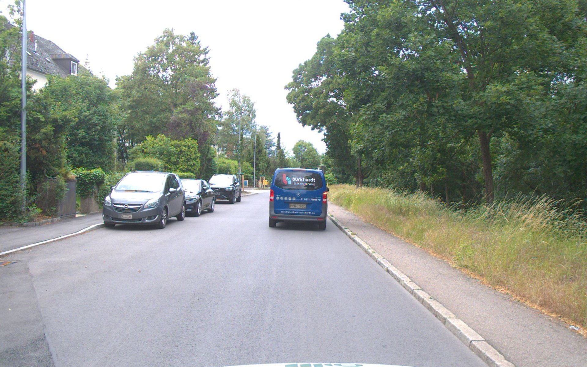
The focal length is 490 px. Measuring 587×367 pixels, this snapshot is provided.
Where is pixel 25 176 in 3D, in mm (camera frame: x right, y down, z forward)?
(-7375, -109, 13331)

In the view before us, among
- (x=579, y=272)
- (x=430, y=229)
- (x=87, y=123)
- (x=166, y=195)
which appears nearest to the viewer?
(x=579, y=272)

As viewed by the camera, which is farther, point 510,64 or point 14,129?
point 510,64

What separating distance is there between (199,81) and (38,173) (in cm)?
3090

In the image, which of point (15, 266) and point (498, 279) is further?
point (15, 266)

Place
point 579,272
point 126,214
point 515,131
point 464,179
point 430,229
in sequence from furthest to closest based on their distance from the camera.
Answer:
point 464,179 → point 515,131 → point 126,214 → point 430,229 → point 579,272

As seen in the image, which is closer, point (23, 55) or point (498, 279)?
point (498, 279)

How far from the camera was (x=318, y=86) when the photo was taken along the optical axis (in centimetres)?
5213

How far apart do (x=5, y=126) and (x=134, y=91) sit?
109 ft

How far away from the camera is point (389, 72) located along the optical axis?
568 inches

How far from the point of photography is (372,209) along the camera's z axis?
18632mm

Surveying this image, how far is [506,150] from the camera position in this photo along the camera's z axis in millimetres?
22332

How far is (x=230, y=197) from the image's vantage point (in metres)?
29.9

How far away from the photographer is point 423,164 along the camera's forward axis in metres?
20.7

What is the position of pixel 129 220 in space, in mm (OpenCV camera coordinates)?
(-4748, 1061, 13913)

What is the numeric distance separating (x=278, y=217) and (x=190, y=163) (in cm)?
2896

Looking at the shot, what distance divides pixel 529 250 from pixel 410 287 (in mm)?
1942

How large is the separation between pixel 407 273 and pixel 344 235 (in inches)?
249

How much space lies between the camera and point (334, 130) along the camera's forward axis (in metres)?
52.7

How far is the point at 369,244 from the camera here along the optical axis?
11.5 m

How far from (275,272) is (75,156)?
59.2 feet

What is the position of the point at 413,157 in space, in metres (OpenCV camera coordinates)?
(4.21, -0.80, 18.10)

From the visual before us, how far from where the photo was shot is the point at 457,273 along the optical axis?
27.2 ft
